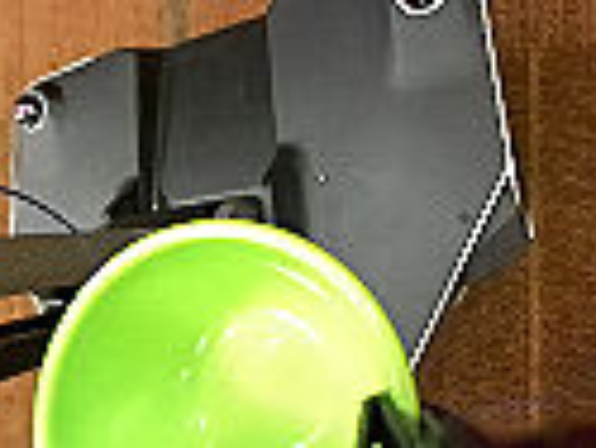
Input: Which sits in front relative to the camera, the lime green bowl seen at (226, 345) or point (379, 183)?
Output: The lime green bowl seen at (226, 345)
Input: Depth reading at point (164, 383)?
Output: Roughly 6.5 inches
Input: Need depth of point (11, 340) from the camera.
Output: Roughly 12.0 inches
Input: Find which of point (116, 359) and point (545, 97) lies farther from the camera.
Output: Point (545, 97)
Input: Which object has the greater depth, point (445, 397) or point (412, 35)?
Output: Point (445, 397)
